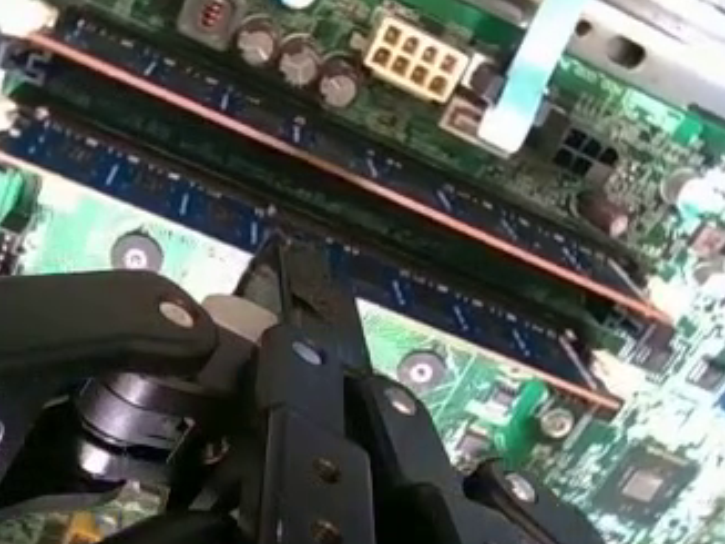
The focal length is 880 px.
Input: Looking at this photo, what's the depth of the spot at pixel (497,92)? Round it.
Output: 18 cm.
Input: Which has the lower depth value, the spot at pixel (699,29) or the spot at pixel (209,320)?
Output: The spot at pixel (209,320).
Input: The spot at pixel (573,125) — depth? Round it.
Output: 19 cm.
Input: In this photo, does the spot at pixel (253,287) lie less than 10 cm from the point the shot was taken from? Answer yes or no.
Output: No.
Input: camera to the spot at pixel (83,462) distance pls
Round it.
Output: 10 cm.
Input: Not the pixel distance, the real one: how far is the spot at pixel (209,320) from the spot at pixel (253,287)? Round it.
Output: 3 cm.
